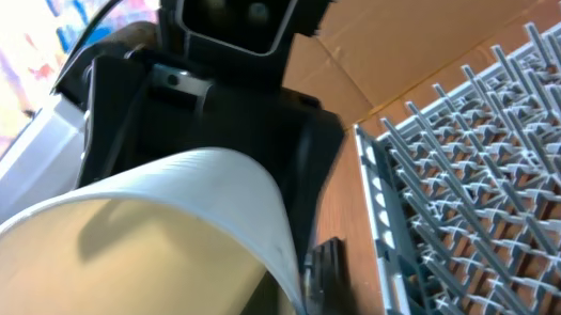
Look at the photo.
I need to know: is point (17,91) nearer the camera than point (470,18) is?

No.

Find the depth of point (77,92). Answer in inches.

9.7 inches.

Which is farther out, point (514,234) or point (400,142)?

Point (400,142).

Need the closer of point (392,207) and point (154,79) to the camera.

Point (154,79).

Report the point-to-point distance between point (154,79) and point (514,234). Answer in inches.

17.1 inches.

